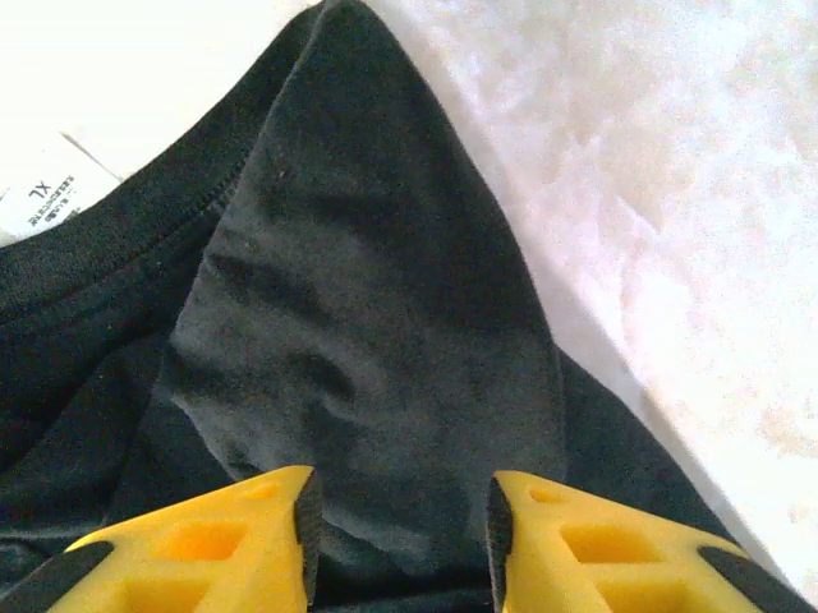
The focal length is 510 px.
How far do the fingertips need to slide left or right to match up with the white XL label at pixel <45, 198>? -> Just about 10.1 centimetres left.
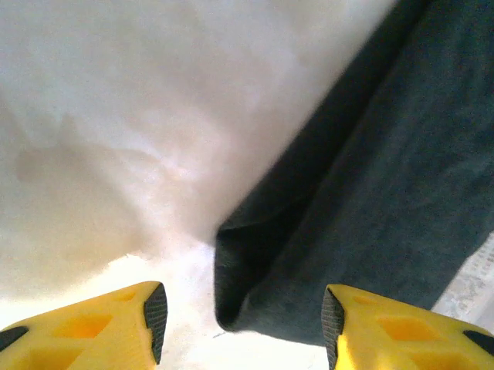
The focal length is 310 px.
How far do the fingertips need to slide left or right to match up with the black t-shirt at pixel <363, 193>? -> Just about 5.2 centimetres right.
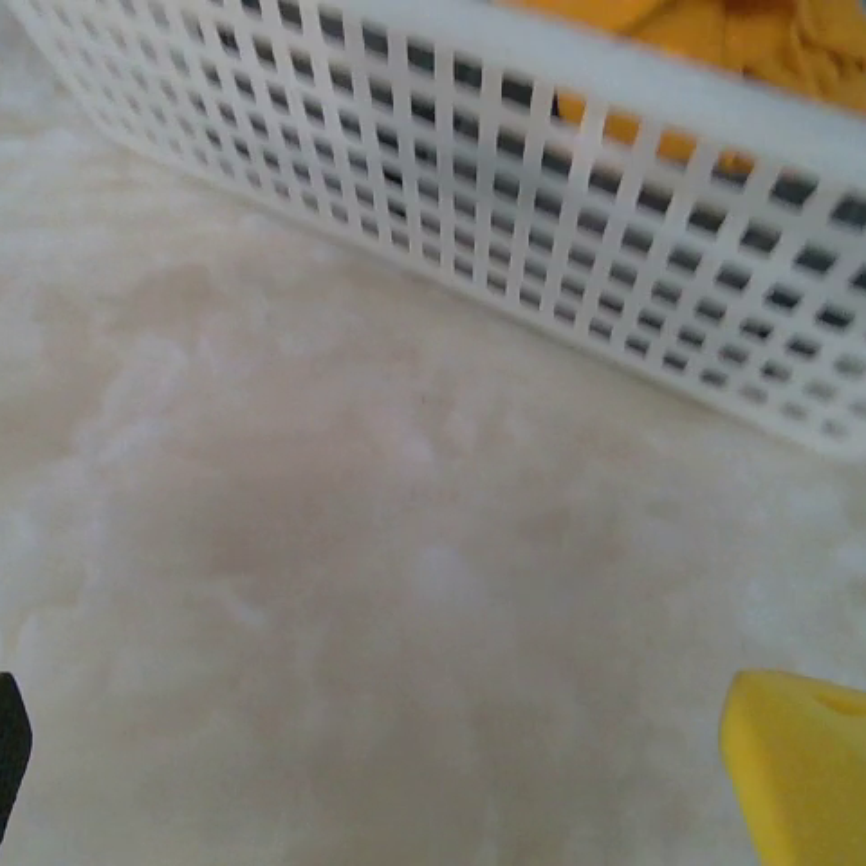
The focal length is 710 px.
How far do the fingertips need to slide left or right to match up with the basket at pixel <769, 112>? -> Just about 5.9 centimetres right.
